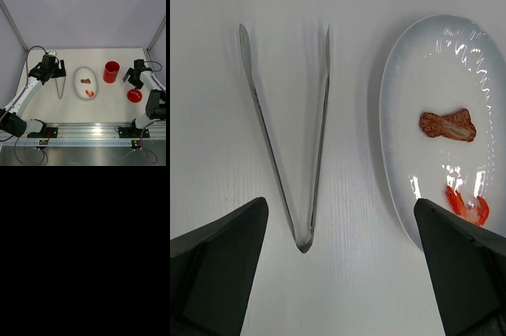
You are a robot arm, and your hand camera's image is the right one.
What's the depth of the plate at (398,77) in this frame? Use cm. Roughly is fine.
34 centimeters
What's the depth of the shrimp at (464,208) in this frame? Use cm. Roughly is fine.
37 centimeters
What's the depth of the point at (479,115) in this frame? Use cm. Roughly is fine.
37 centimeters
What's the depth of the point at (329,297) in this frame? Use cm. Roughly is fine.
36 centimeters
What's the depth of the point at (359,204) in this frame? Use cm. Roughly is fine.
36 centimeters
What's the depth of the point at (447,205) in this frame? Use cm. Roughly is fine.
37 centimeters
